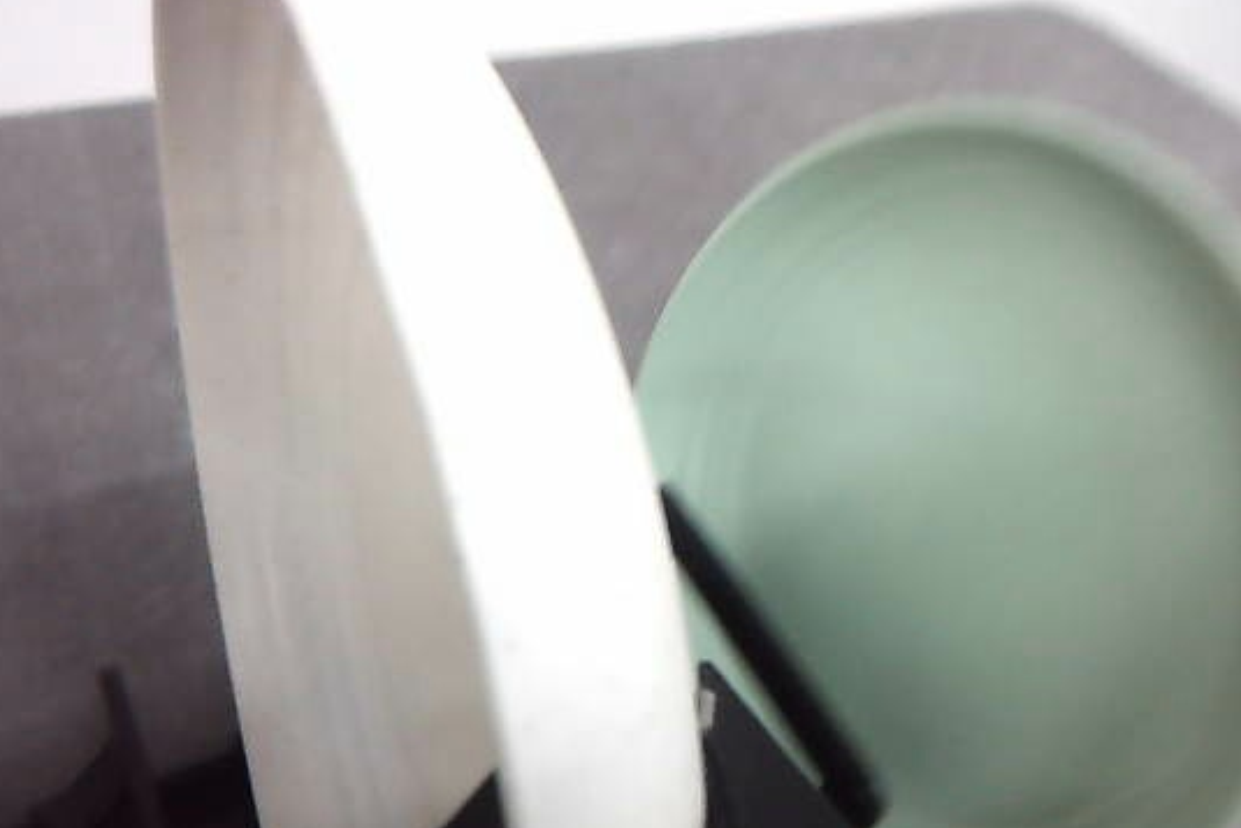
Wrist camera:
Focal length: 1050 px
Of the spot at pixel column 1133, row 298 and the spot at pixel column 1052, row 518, the spot at pixel column 1052, row 518 is lower.
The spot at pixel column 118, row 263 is 0 millimeters above the tabletop.
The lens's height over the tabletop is 295 millimeters.
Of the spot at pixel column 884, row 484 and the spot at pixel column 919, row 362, the spot at pixel column 919, row 362 is higher.
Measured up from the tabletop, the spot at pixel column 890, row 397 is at 112 millimeters.
